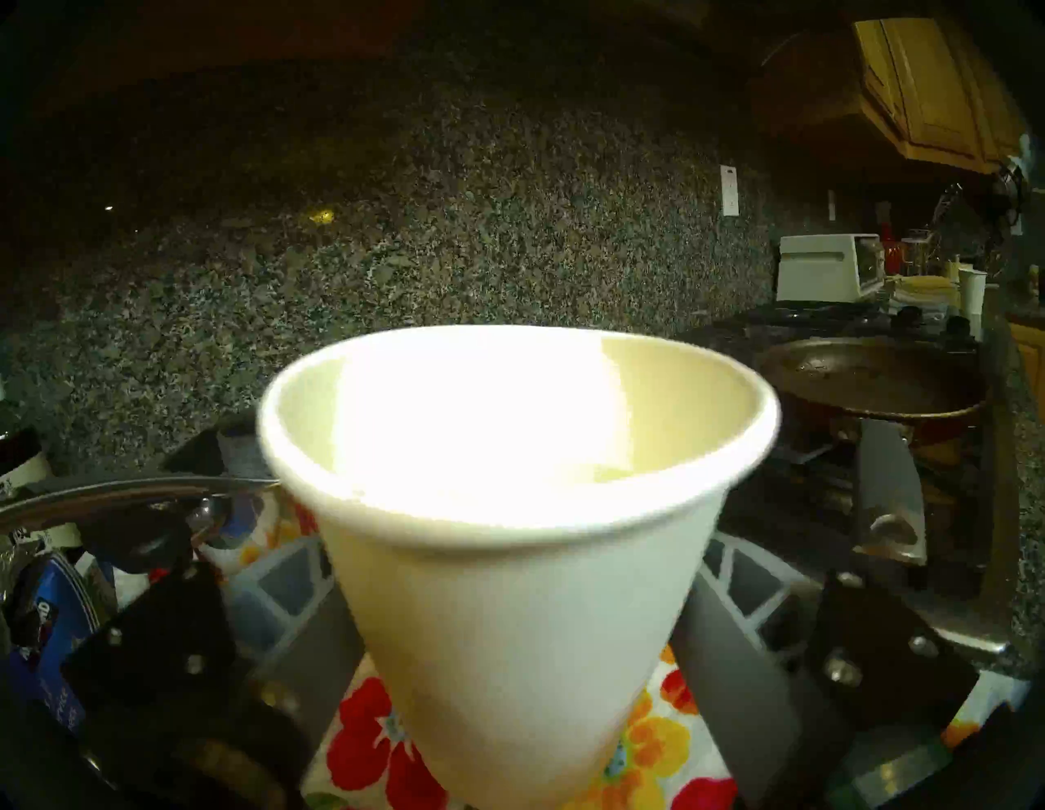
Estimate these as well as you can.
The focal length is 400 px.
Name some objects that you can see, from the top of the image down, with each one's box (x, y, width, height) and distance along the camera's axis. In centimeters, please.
white wall outlet: [720, 165, 19, 51], 84.6 cm
white toaster oven: [776, 234, 108, 68], 87.7 cm
frying pan: [756, 337, 231, 228], 32.4 cm
floral cloth: [197, 487, 121, 93], 19.5 cm
floral cloth: [302, 648, 434, 162], 13.4 cm

